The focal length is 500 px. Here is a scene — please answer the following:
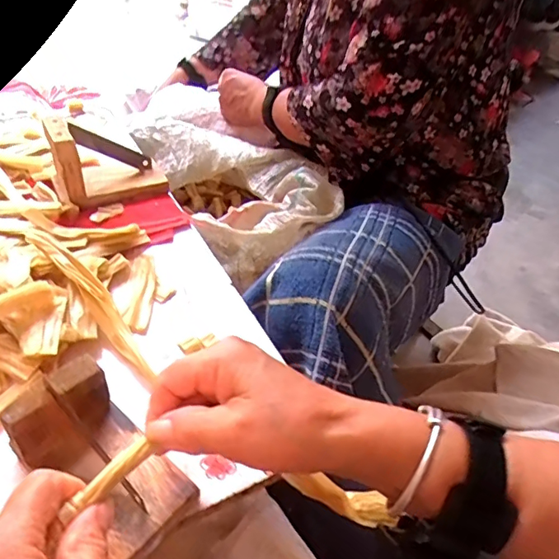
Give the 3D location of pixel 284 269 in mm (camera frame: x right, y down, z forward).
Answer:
(5, -10, 495)

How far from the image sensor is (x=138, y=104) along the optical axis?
928mm

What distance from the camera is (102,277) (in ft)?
1.45

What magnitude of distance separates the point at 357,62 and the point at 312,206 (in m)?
0.16

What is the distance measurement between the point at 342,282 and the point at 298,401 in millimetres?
240

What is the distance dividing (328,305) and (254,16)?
0.64 metres

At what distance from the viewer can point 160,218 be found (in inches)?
20.72

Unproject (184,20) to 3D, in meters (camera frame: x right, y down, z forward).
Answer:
(-0.442, -1.205, 2.340)

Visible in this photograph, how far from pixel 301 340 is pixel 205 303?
0.326 feet

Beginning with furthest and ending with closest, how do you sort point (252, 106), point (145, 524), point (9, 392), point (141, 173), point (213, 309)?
point (252, 106), point (141, 173), point (213, 309), point (9, 392), point (145, 524)

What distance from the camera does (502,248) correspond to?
1.24 metres

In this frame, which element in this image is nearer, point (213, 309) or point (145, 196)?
point (213, 309)

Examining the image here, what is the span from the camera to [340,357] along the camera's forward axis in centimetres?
46.8

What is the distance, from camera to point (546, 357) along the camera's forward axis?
0.70 m

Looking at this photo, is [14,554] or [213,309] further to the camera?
[213,309]

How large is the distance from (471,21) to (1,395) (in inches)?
23.19

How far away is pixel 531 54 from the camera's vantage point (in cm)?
196.3

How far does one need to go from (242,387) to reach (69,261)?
22.9 centimetres

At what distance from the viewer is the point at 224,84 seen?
74.4 cm

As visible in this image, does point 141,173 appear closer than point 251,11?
Yes

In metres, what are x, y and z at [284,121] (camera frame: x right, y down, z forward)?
(0.006, -0.205, 0.654)

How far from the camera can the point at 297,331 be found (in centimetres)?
47.8

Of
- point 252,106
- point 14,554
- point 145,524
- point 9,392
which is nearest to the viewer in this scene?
point 14,554
